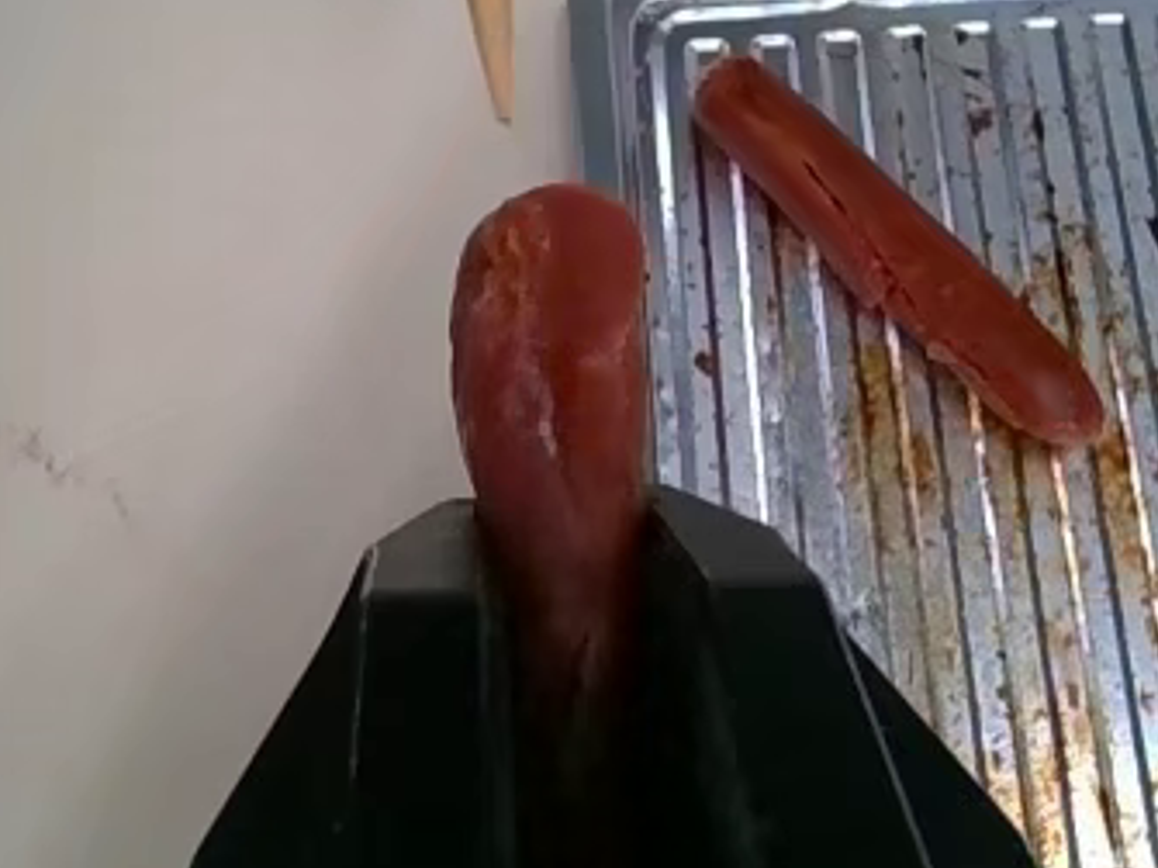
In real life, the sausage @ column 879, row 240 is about 9.1cm long.
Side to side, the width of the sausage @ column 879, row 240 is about 1.8cm.
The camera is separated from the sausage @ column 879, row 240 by 23.5cm.
